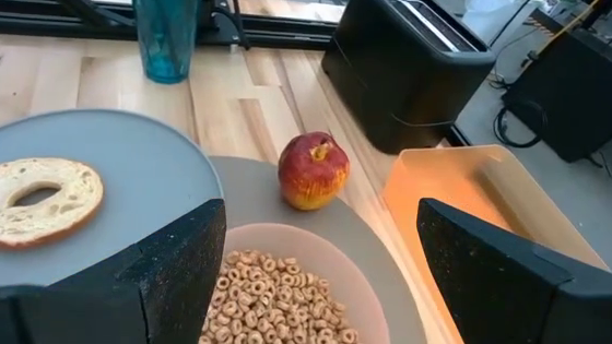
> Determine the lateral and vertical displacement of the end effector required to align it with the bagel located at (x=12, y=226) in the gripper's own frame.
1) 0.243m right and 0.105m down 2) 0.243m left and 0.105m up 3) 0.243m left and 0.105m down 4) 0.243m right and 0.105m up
3
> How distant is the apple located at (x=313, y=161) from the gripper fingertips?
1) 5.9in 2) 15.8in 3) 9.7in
3
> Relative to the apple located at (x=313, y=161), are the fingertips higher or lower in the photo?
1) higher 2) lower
2
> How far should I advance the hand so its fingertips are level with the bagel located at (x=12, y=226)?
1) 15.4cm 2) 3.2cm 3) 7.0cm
1
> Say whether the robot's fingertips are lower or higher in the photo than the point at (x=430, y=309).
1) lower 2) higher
2
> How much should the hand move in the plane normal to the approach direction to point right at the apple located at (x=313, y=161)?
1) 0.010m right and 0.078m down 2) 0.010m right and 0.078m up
1
